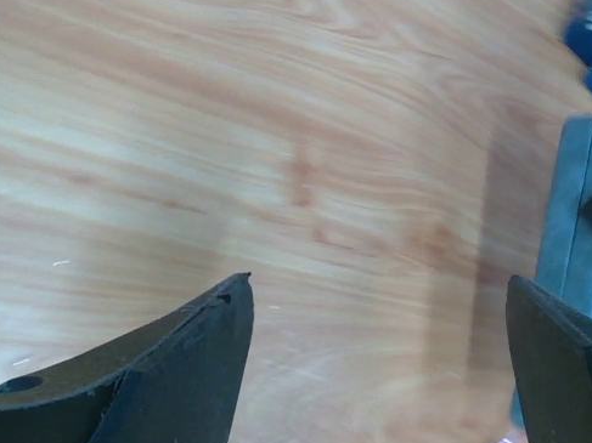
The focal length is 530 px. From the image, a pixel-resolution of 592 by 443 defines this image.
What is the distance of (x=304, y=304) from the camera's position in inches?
10.94

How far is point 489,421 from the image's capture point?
307 mm

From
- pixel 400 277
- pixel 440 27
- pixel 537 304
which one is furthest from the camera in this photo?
pixel 440 27

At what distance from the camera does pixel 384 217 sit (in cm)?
29.9

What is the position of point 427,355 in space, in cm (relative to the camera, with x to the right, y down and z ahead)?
(7.7, 7.8, 29.8)

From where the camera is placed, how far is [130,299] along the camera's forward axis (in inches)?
9.94

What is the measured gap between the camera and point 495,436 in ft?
1.01

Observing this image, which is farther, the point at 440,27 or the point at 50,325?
the point at 440,27

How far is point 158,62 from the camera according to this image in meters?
0.27

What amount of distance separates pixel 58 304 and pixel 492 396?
0.24 m

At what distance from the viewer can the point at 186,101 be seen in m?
0.27

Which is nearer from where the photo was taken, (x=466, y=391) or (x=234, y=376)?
(x=234, y=376)

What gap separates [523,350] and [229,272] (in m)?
0.17

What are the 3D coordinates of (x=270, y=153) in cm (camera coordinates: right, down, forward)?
(-1.2, -3.5, 28.0)

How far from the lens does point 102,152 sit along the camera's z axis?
0.838 ft

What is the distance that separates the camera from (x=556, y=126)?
0.35 m

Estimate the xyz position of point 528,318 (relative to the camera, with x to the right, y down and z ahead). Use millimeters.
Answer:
(56, 24, 120)

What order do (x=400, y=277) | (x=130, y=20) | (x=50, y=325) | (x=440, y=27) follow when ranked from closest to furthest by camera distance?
(x=50, y=325) → (x=130, y=20) → (x=400, y=277) → (x=440, y=27)

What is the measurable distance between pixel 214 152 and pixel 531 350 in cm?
19.3

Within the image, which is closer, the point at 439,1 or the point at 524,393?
the point at 524,393

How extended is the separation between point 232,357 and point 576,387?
79 mm

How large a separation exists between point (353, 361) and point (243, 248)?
0.09 m

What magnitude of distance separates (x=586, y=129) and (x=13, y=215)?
26.0 cm
